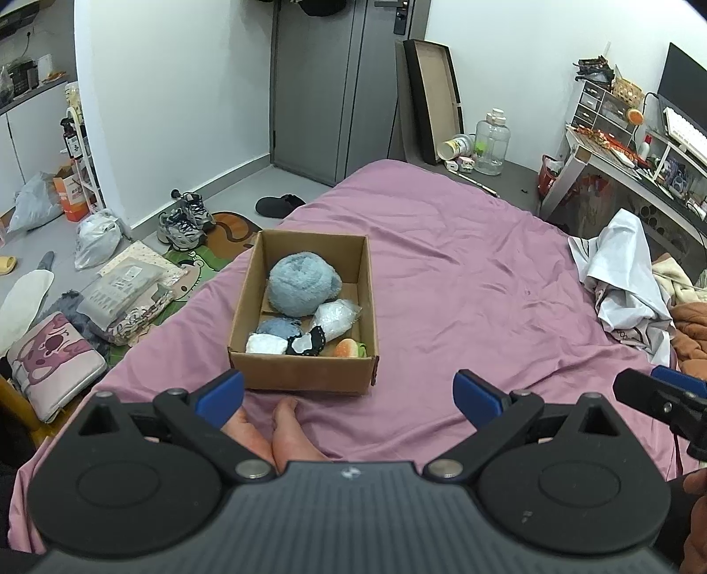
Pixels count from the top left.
<question>Say how much deeper the spot at pixel column 244, row 53 sits than the white cloth roll at column 265, row 343.
(A) 127.0 cm (B) 81.0 cm (C) 51.7 cm (D) 199.0 cm</question>
<answer>B</answer>
<question>Does the cardboard box at column 305, row 374 appear deeper in the image than the purple bedsheet at column 464, row 287?
(A) No (B) Yes</question>
<answer>A</answer>
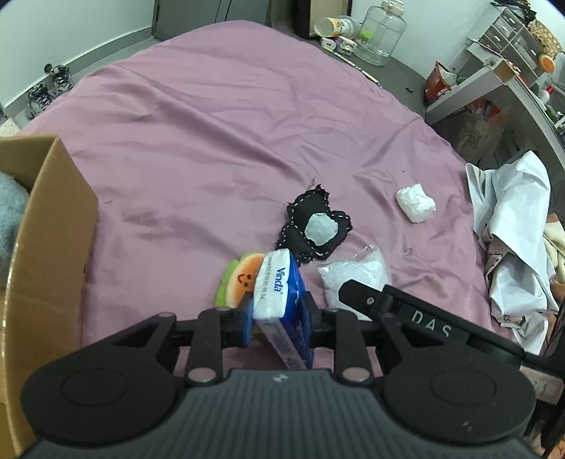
<question>Say how much deeper the purple bed sheet at column 212, row 148 sits than the orange plush toy at column 239, row 279.
(A) 14.7 cm (B) 7.1 cm</question>
<answer>B</answer>
<question>Does the spot at pixel column 282, row 120 appear deeper in the image than the spot at pixel column 373, row 430?
(A) No (B) Yes</question>
<answer>B</answer>
